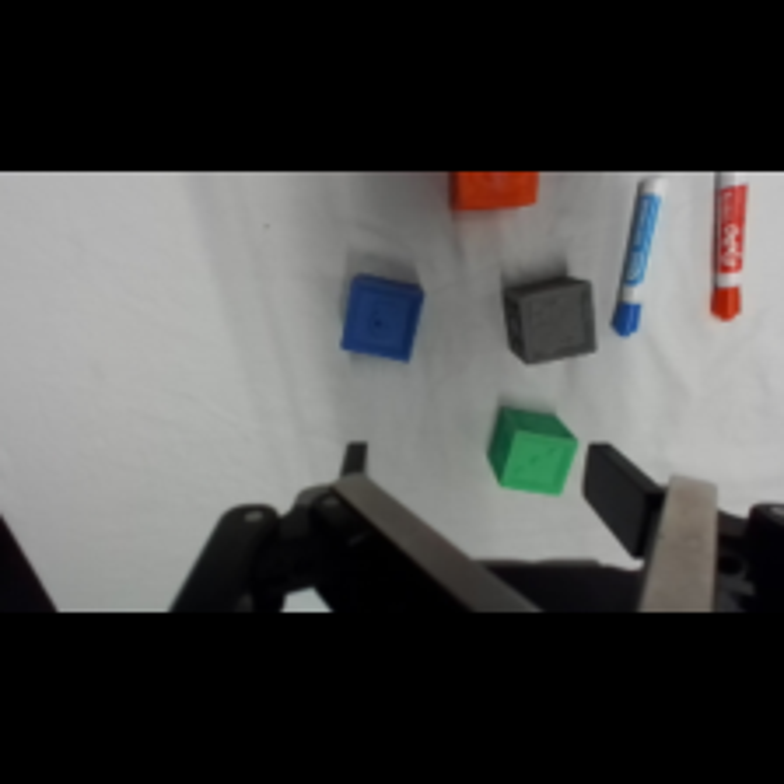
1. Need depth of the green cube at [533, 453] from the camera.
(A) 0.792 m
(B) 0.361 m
B
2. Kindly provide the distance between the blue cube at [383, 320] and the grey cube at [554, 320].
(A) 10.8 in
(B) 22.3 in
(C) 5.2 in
C
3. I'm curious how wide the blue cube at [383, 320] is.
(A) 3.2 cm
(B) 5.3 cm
B
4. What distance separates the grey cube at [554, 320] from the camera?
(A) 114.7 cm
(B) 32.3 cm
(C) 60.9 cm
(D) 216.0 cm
B
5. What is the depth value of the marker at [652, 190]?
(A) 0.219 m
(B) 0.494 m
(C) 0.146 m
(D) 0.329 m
D
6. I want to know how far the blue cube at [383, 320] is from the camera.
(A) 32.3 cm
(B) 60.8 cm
A
